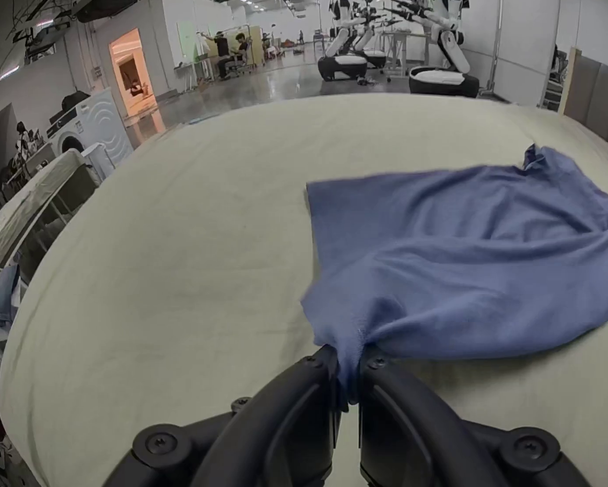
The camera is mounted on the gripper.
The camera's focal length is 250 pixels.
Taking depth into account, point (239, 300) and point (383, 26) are 501.7 cm apart.
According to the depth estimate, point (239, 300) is 27.0 cm from the camera.
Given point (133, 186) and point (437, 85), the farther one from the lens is point (437, 85).
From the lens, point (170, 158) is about 64.3 cm away.
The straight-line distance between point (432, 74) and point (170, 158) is 239.6 cm.
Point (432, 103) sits 68.9 cm from the camera.
